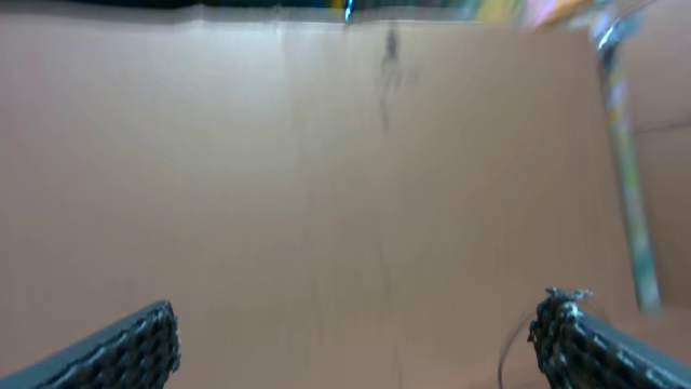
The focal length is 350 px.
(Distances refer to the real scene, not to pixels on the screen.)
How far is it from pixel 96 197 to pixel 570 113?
1.05 meters

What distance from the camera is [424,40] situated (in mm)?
780

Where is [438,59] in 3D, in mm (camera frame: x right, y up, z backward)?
(207, 304, -786)

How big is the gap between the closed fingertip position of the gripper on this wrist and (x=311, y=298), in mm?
579

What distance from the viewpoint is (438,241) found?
0.74m

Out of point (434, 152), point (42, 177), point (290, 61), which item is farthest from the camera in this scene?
point (434, 152)

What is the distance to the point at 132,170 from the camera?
0.59 metres

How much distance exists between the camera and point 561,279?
827mm

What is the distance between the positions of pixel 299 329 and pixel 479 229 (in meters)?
0.44

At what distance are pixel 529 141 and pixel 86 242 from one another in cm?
92.2

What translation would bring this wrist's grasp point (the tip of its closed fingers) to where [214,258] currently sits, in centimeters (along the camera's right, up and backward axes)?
(-22.9, -7.6, -51.1)

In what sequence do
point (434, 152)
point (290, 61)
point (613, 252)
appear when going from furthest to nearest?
point (613, 252) > point (434, 152) > point (290, 61)

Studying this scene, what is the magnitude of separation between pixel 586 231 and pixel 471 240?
13.39 inches

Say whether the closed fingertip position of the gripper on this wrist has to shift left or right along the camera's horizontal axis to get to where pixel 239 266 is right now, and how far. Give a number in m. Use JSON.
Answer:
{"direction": "left", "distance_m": 0.189}

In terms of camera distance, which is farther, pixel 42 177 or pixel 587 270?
pixel 587 270

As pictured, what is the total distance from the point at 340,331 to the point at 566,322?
627mm

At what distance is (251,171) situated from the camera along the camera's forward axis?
64.2 cm

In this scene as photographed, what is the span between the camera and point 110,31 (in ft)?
1.98

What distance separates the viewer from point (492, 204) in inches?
31.01

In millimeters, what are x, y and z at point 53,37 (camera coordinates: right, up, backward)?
(-485, 261, -575)

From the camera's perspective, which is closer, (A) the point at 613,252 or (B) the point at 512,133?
(B) the point at 512,133

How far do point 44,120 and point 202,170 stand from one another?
25.0cm

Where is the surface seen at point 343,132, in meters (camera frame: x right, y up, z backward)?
(-0.006, 0.125, -0.702)

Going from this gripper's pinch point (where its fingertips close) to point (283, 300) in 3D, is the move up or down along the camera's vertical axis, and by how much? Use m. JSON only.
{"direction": "down", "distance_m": 0.157}

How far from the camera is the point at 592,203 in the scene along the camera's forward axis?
0.88m

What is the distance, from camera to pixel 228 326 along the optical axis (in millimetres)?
601
